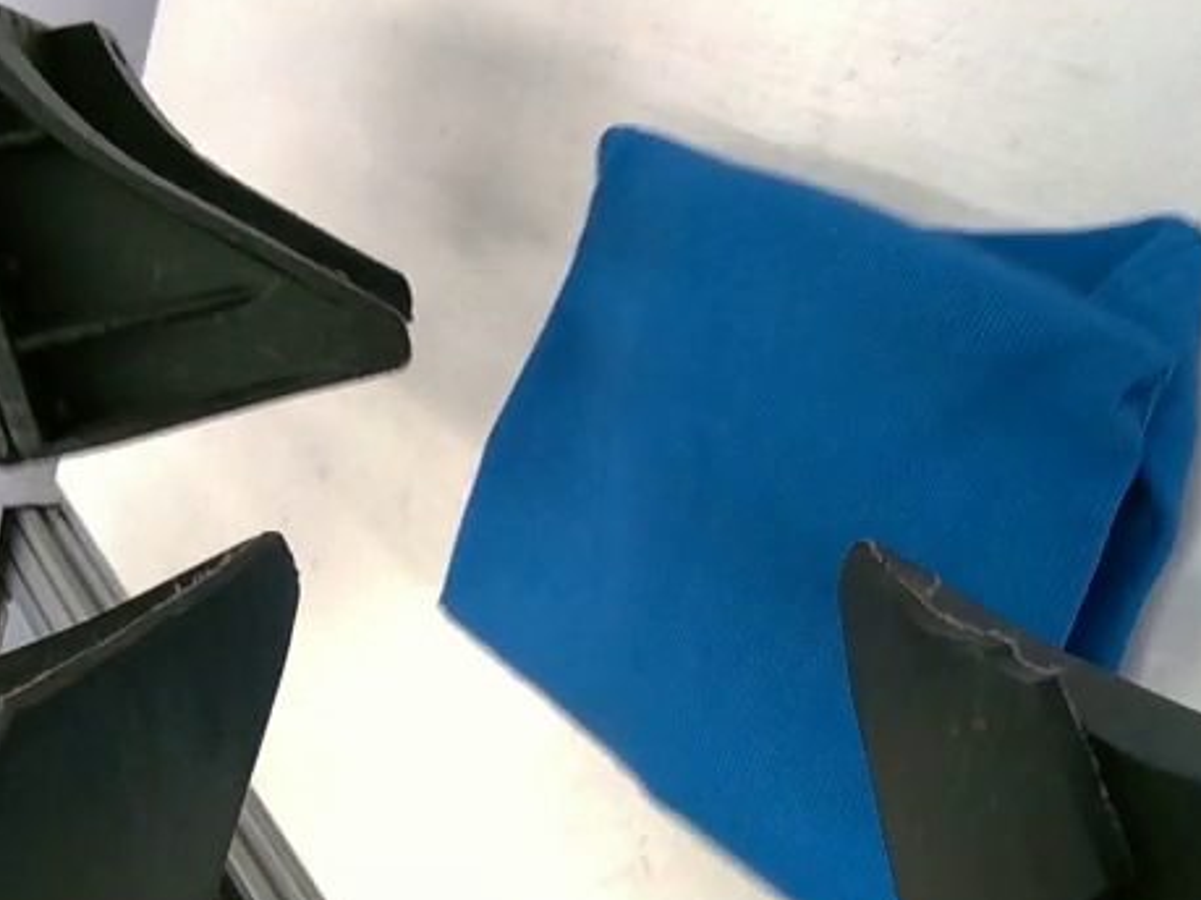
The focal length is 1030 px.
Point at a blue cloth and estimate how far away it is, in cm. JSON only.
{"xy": [778, 372], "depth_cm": 27.4}
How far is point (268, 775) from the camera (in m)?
0.519
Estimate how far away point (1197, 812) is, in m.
0.061
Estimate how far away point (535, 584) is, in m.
0.326
